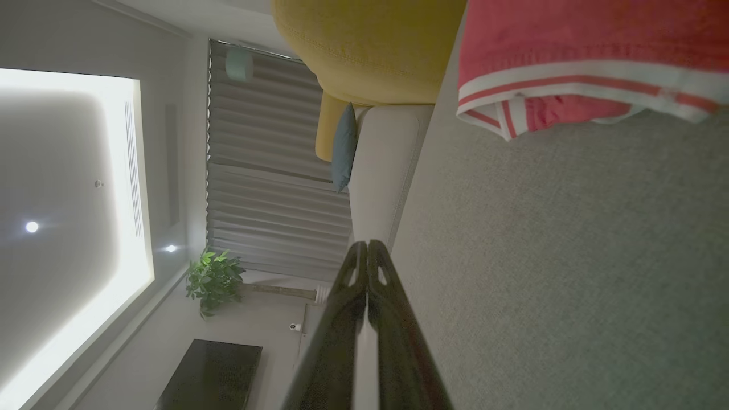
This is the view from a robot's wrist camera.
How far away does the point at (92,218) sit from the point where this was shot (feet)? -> 8.0
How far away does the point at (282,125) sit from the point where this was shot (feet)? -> 11.9
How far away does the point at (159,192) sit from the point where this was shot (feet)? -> 10.8
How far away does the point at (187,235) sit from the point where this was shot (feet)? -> 13.3
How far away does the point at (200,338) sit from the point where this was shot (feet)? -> 10.0
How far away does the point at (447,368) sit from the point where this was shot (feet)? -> 0.8
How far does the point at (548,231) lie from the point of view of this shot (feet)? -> 0.5
